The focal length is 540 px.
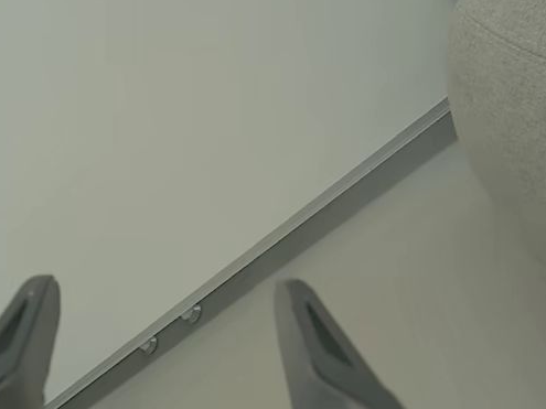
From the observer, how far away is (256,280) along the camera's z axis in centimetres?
85.8

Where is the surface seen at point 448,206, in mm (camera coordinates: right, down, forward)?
(209, 5, 729)

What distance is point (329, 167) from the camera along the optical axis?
74.7 centimetres

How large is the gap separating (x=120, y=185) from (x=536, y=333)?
0.475 meters

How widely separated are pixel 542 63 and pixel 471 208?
0.408 meters

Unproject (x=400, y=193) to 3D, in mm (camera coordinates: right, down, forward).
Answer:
(167, -13, 791)

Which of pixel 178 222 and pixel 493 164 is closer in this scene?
pixel 493 164

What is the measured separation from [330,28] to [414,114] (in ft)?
0.541

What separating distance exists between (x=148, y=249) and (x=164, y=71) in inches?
9.91

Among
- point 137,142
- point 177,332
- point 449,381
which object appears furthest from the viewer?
point 177,332

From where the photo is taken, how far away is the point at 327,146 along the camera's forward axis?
72.9 centimetres

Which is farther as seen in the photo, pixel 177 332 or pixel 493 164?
pixel 177 332

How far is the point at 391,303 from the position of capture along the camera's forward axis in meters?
0.683

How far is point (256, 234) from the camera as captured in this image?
0.773 m

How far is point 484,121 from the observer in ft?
1.235

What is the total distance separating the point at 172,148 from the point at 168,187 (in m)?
0.056

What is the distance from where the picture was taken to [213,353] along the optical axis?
81.2cm

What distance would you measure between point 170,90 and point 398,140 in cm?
30.2

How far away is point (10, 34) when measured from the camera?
0.551 meters

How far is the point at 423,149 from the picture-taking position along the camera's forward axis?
819mm

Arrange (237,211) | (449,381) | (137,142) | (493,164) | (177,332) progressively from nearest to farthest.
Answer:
1. (493,164)
2. (449,381)
3. (137,142)
4. (237,211)
5. (177,332)

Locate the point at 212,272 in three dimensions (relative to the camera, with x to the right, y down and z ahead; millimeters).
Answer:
(-87, 100, 791)

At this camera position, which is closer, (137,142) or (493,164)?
(493,164)
